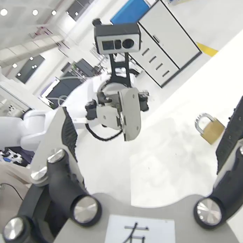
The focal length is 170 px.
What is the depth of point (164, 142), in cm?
43.2
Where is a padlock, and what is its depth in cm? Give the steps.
Location: (209, 130)
Opposite edges: (200, 135), (216, 118)
Apparent size = √((216 - 200)² + (135 - 118)²) = 23 px
True size ≈ 4.2 cm
Distance = focal length · true size / apparent size = 170 · 4.2 / 23 = 31.0 cm
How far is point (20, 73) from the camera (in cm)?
532.5
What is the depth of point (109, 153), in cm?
237.0
